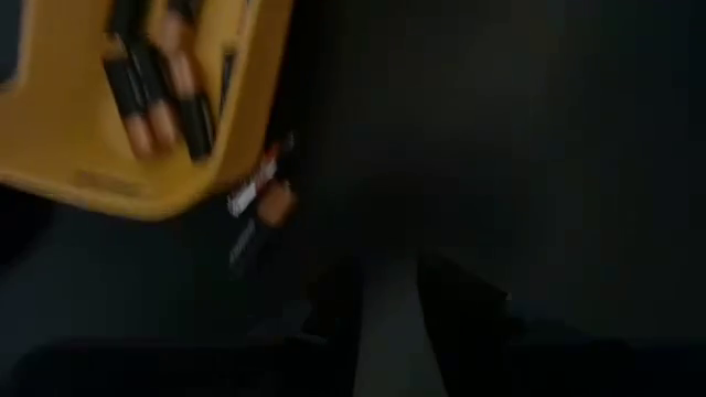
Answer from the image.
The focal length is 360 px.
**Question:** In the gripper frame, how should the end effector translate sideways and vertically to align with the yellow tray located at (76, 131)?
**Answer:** left by 5.4 inches, up by 1.2 inches

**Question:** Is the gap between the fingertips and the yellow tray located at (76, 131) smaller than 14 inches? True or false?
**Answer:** true

